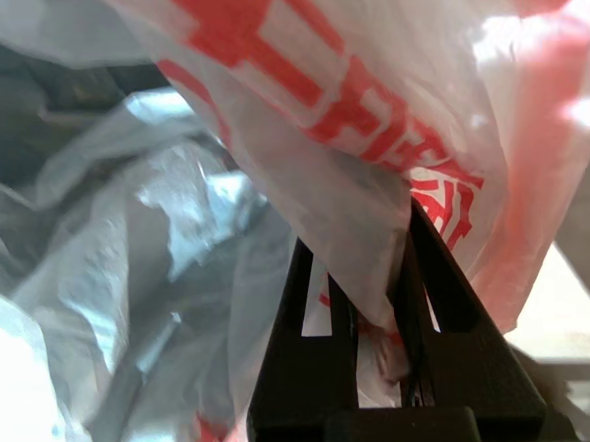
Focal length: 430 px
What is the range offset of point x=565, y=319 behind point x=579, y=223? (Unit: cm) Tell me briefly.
Something like 6.9 centimetres.
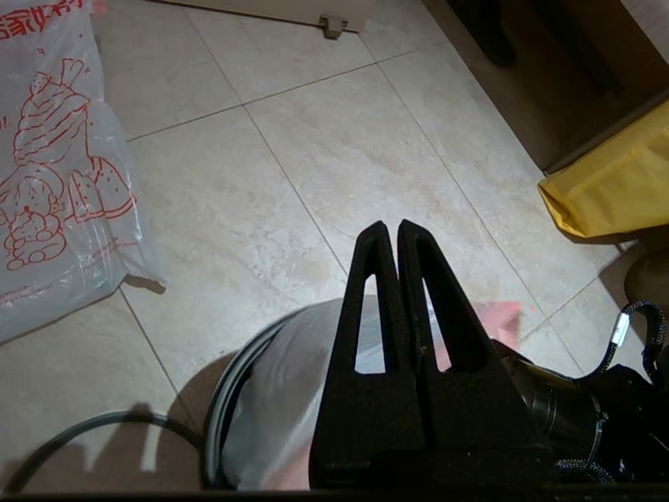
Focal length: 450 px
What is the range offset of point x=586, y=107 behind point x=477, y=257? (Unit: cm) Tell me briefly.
Something like 16.3 centimetres.
